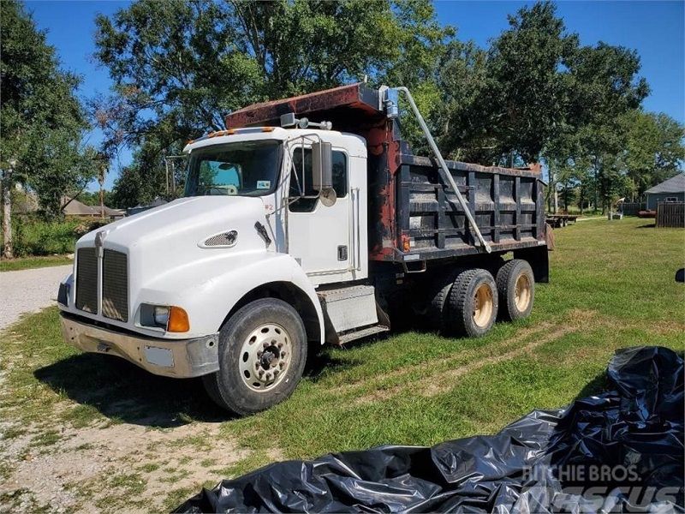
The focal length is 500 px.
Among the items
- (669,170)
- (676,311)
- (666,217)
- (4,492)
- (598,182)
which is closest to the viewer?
(4,492)

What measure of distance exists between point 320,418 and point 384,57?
54.7 feet

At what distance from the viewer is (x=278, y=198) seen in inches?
196

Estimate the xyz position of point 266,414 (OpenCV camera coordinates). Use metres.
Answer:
(-0.67, 1.40, 4.46)

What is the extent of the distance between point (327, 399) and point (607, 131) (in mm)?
31375

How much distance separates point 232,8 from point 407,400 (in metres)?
18.0

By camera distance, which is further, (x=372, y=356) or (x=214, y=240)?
(x=372, y=356)

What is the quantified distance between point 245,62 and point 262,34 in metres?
2.76

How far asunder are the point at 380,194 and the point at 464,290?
1852mm

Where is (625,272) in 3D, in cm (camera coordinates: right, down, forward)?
(669, 37, 1185)

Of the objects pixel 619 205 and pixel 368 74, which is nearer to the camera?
pixel 368 74

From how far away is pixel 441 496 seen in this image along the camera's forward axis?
2.73 m

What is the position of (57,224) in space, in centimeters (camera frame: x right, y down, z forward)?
(-1261, -142, 2219)

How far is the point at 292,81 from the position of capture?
18.2 m

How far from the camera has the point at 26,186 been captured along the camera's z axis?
60.3 ft

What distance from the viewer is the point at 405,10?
19.8 meters

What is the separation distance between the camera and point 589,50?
1074 inches

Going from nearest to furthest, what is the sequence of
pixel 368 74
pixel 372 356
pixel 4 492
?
pixel 4 492 → pixel 372 356 → pixel 368 74

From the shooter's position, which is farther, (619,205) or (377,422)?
(619,205)

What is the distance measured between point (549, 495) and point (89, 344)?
4.01 metres

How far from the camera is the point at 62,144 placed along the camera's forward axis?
18.2m

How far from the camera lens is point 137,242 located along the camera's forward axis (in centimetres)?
416

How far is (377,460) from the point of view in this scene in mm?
2973
